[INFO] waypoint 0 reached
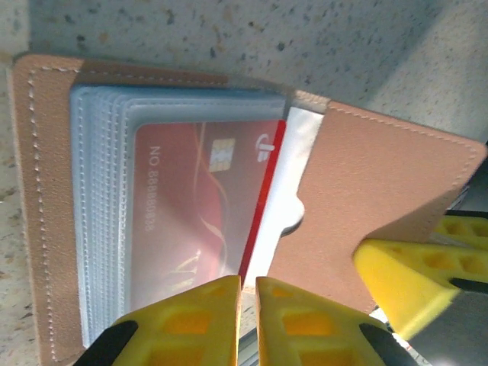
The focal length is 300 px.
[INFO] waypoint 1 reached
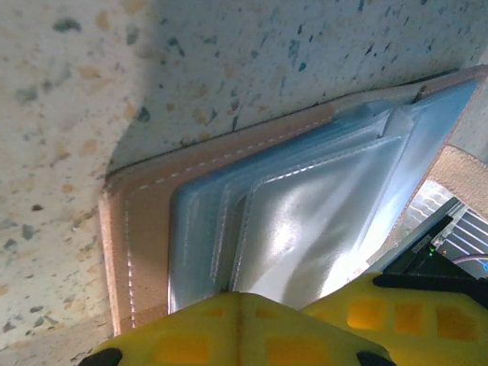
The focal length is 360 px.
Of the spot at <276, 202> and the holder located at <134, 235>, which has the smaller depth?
holder located at <134, 235>
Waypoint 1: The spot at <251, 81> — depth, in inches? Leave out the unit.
2.6
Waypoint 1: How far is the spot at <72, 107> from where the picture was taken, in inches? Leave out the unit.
1.8
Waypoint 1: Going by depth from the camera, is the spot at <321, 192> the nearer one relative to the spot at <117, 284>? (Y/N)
N
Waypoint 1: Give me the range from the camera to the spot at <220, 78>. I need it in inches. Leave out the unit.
2.4
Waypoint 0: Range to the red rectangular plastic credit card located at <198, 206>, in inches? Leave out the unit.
3.8
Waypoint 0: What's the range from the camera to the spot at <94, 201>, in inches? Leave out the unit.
3.2
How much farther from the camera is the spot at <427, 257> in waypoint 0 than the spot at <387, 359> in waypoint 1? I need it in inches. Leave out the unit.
2.3
